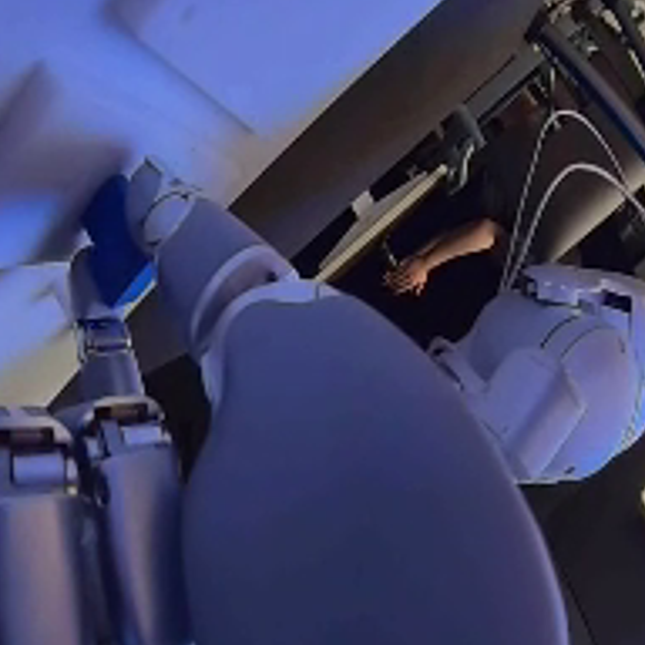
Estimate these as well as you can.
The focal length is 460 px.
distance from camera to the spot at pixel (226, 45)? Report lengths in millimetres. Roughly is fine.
Maybe 112 millimeters.

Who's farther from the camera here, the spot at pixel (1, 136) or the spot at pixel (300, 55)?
The spot at pixel (300, 55) sits farther back.

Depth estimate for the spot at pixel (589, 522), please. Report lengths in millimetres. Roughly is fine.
I'd estimate 2075 millimeters.

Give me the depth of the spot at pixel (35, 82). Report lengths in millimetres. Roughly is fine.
77 millimeters.

